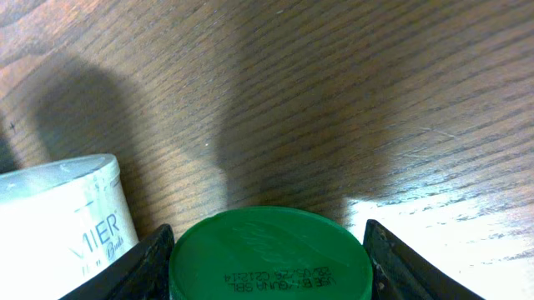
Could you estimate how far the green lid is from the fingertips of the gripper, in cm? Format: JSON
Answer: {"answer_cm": 1.2}
